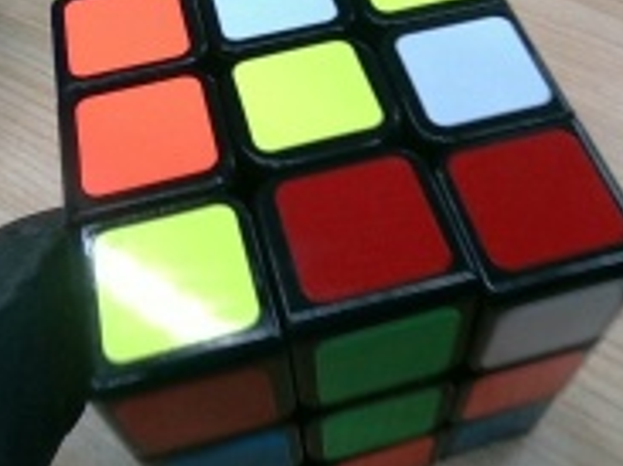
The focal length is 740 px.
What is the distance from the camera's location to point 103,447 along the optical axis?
0.394 feet

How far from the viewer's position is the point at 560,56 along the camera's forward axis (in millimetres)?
165

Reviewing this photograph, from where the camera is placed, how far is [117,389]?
2.38 inches

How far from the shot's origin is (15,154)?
154 mm

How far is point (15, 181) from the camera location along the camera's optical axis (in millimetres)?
150

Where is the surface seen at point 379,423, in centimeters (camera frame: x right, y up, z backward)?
(0.8, -2.3, -9.2)

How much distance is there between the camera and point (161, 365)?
0.061 metres

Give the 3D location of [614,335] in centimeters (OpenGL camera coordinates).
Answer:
(5.2, -1.8, -12.8)

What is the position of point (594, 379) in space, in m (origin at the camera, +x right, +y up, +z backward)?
(0.047, -0.024, -0.124)

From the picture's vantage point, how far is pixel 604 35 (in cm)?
16.8

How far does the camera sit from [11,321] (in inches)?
2.66

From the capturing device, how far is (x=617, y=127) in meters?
0.153
